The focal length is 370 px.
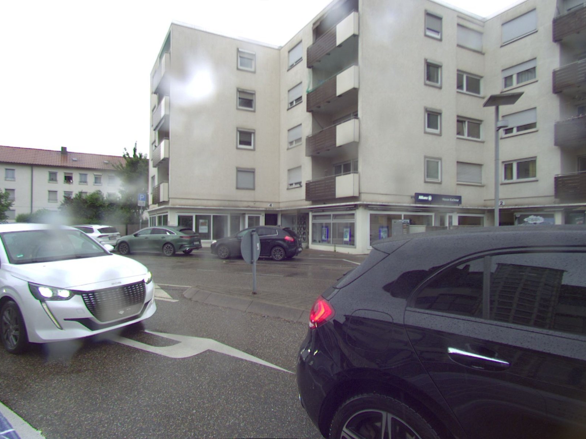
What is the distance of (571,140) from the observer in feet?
65.0

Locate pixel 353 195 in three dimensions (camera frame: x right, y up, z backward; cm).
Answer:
(308, 119, -1905)

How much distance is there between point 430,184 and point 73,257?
802 inches

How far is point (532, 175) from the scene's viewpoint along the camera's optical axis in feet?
72.6

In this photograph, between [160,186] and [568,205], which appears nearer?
[568,205]

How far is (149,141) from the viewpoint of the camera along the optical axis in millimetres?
30886

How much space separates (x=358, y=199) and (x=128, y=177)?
2596 cm

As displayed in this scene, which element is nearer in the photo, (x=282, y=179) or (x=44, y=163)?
(x=282, y=179)

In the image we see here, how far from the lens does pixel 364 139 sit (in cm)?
1929

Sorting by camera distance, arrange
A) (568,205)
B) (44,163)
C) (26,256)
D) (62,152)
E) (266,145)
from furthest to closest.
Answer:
(62,152), (44,163), (266,145), (568,205), (26,256)

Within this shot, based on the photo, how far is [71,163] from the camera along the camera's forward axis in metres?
51.0

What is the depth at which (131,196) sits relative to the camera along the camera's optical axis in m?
36.1

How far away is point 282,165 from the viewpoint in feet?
87.3

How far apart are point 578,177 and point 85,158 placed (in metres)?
57.8

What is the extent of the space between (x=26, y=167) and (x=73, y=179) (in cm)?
583

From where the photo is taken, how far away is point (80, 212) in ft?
113

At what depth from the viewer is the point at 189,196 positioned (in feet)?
77.5

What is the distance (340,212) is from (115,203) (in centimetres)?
2592

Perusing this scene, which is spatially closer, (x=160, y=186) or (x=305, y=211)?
(x=305, y=211)

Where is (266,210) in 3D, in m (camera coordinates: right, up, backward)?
(-1.88, 0.63, -26.12)

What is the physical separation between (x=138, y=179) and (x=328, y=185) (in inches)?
871

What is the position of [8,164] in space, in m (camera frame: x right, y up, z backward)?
(-37.33, 7.10, -45.51)

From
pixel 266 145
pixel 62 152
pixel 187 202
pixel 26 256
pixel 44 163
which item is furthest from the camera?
pixel 62 152
